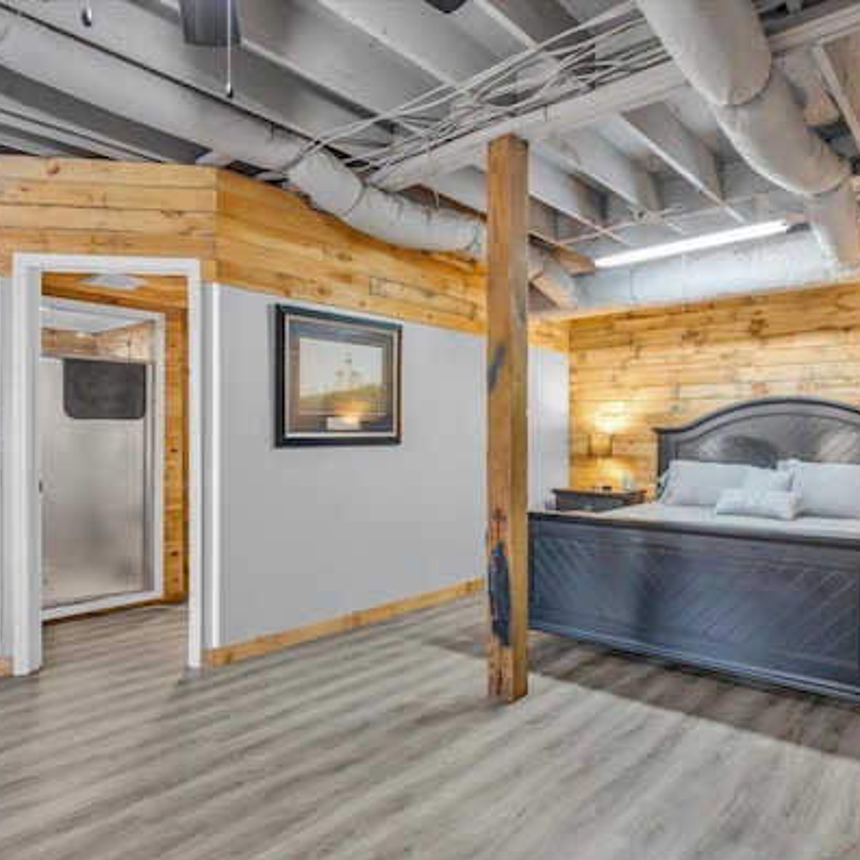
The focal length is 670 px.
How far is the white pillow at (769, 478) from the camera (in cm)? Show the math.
Edges: (743, 477), (791, 481)
Physical span ≈ 35.0 cm
Apparent span = √((791 - 743)² + (481 - 477)²) = 48 px
Distance = focal length · physical span / apparent span = 670 · 35.0 / 48 = 488.5 cm
